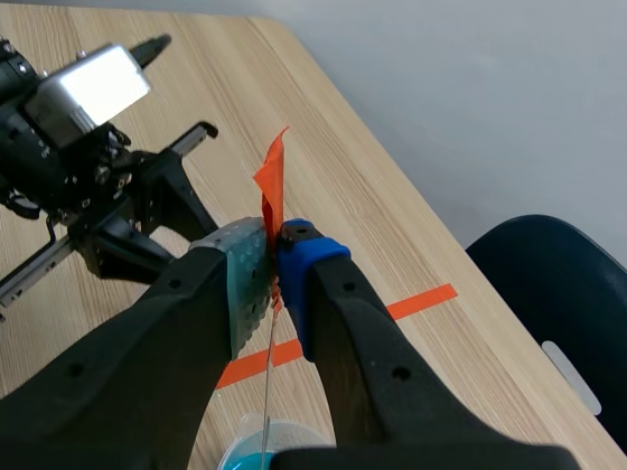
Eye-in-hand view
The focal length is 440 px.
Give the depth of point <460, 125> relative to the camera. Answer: 994 millimetres.
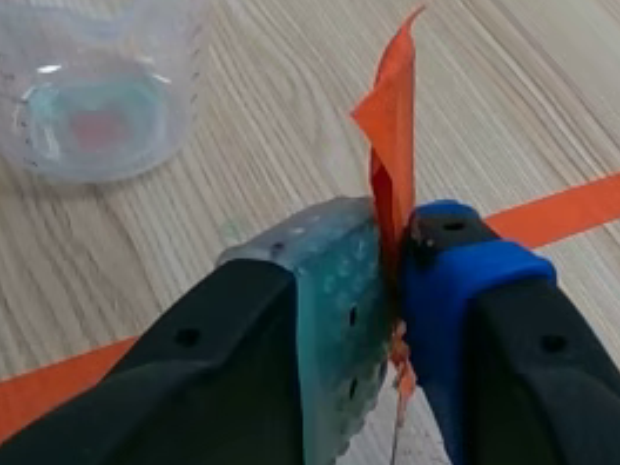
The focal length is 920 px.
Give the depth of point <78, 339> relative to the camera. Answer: 306 millimetres.
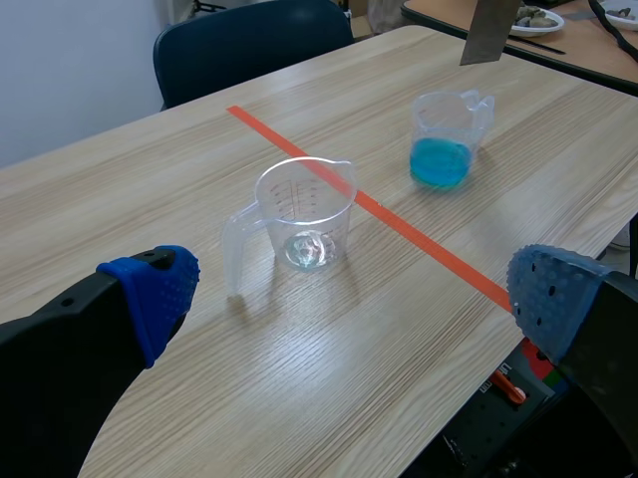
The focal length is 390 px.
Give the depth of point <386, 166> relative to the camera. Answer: 525 millimetres.
